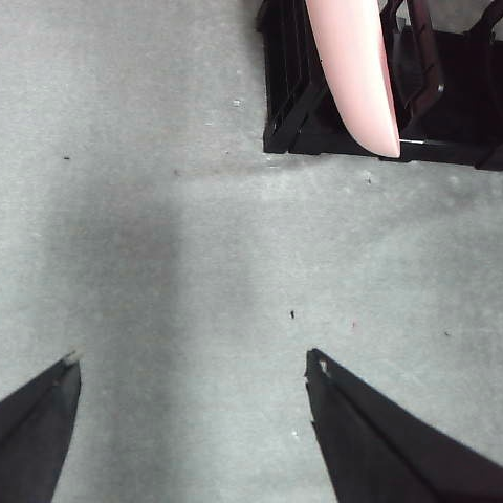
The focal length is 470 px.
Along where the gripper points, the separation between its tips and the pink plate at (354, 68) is 130 millimeters.
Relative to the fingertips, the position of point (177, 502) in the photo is lower.
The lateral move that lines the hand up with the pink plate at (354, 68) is 72 millimeters right.
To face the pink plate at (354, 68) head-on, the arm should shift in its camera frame up.
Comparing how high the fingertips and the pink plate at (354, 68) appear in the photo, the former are lower.
